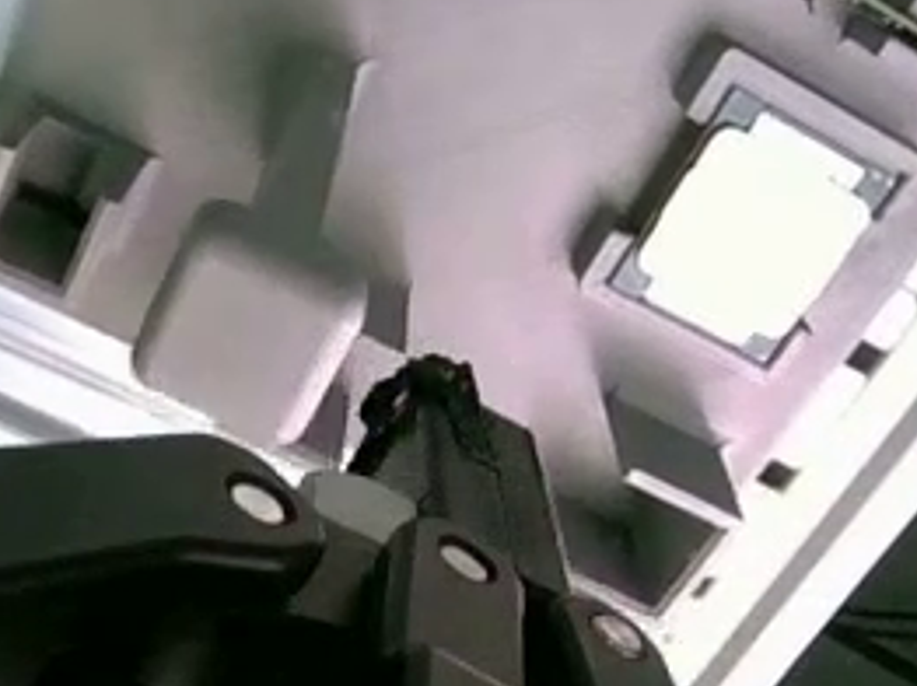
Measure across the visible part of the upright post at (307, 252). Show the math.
Physical size ≈ 2.5 cm
Edge pixels: (211, 204), (364, 281)
Size in pixels = √((364 - 211)² + (281 - 204)²) = 171 px
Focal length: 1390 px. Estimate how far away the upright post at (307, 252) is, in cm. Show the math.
Distance = focal length · physical size / size in pixels = 1390 · 2.5 / 171 = 20.3 cm
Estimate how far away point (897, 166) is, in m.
0.318
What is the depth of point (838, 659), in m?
1.416
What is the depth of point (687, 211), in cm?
32.2
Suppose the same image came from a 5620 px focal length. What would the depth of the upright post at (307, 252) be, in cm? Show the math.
Distance = focal length · physical size / size in pixels = 5620 · 2.5 / 171 = 82.2 cm
